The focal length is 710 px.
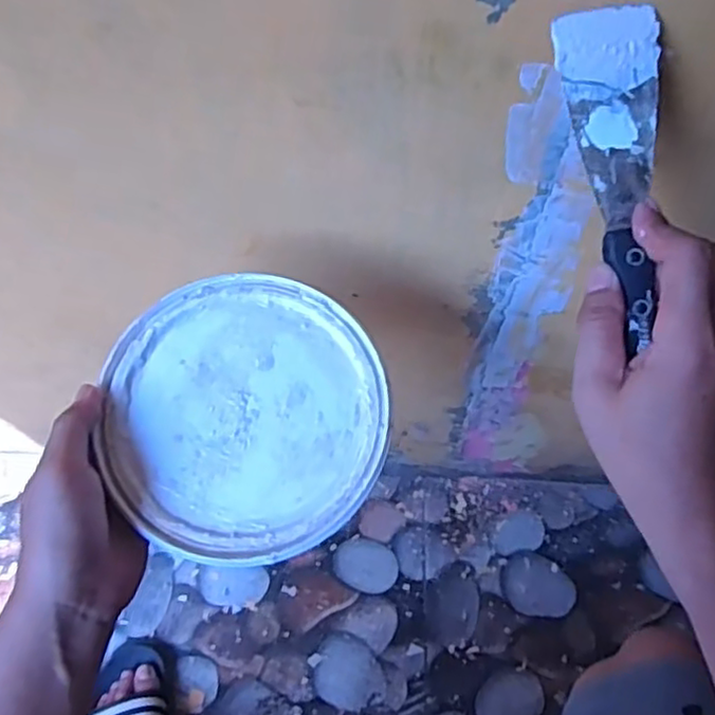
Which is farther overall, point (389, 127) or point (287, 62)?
point (389, 127)

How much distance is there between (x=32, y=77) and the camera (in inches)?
15.99

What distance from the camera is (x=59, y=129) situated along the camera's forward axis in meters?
0.44

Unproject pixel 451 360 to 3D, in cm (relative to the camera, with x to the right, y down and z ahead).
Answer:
(9.1, 0.3, 68.9)

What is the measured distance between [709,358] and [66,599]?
1.119 feet

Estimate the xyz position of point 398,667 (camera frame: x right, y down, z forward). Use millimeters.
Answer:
(52, 394, 899)

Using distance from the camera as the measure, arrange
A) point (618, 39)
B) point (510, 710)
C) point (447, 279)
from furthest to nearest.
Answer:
point (510, 710) → point (447, 279) → point (618, 39)

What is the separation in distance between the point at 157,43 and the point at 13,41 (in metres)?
0.08

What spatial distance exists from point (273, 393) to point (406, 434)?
0.43 m

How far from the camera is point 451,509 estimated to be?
0.98 metres

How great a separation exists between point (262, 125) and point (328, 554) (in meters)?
0.67

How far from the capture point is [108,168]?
469 millimetres

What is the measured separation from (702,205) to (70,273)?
0.50 m

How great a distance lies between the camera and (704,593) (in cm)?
32.6

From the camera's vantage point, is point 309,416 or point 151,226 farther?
point 151,226

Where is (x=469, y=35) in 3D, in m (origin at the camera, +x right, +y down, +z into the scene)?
(0.058, -0.167, 0.367)

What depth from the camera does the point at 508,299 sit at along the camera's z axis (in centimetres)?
58.4

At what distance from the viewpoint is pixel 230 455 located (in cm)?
43.7

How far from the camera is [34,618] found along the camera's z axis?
375mm

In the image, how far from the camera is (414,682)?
2.925 ft

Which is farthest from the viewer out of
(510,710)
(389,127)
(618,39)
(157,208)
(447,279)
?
(510,710)

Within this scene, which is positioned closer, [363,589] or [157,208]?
[157,208]

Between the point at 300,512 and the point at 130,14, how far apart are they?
291mm
